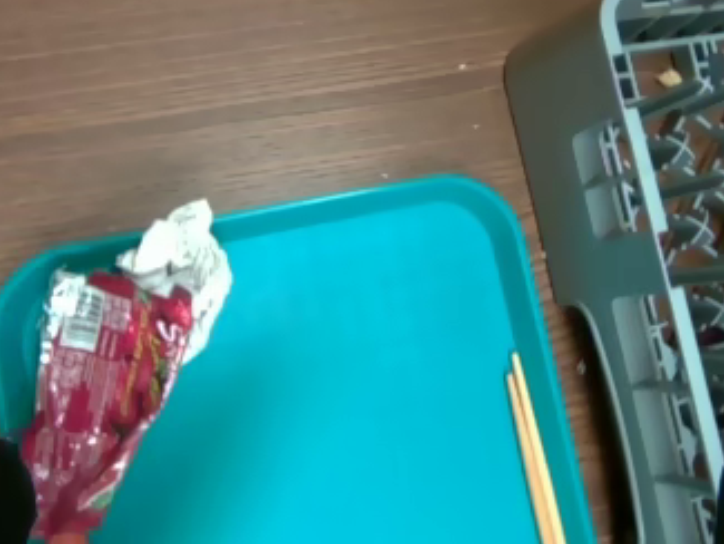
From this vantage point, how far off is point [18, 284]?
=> Point [18, 284] sits about 14.7 in away.
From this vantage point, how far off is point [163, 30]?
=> Point [163, 30] sits about 16.4 in away.
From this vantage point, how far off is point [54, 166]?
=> Point [54, 166] sits about 15.6 in away.
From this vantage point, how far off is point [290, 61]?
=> Point [290, 61] sits about 17.1 in away.
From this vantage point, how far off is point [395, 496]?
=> Point [395, 496] sits about 16.8 in away.
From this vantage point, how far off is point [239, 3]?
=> Point [239, 3] sits about 16.9 in away.
